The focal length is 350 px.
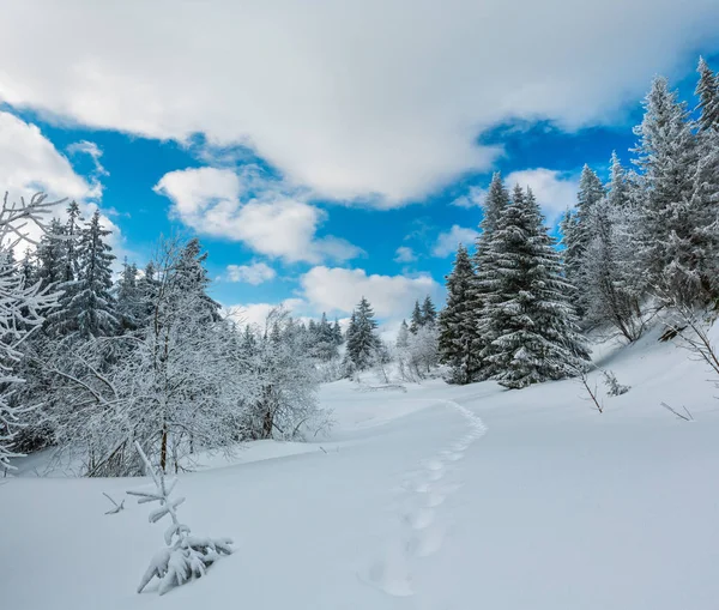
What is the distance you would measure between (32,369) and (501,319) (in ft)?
68.1

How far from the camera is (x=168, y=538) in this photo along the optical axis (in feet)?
9.04

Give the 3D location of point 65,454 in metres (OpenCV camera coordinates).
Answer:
(-7.99, 4.07, 9.62)

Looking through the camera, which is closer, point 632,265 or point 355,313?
point 632,265

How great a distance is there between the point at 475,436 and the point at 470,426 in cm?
255

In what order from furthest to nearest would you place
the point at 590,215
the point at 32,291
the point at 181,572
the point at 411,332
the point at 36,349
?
the point at 411,332
the point at 590,215
the point at 36,349
the point at 32,291
the point at 181,572

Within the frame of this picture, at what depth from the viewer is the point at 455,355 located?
2947 centimetres

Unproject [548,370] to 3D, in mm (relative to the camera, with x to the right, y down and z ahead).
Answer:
(10246, 3578, 19219)

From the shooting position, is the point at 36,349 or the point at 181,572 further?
the point at 36,349

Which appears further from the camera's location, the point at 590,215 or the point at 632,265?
the point at 590,215

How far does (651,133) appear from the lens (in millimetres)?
19391

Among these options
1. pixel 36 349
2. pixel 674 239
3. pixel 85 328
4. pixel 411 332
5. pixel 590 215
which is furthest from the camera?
pixel 411 332

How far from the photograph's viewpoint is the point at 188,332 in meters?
9.49

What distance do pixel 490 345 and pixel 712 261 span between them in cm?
1093

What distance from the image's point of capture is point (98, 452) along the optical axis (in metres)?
9.41

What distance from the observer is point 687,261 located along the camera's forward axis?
1728 centimetres

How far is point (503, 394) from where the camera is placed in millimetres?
18312

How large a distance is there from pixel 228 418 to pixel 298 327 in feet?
33.2

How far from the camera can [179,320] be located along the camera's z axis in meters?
9.27

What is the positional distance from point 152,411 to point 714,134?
28.3m

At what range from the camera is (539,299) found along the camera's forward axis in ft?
65.6

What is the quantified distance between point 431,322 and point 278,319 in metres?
37.5

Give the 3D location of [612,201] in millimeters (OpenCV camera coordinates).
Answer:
(24275, -9871, 33906)
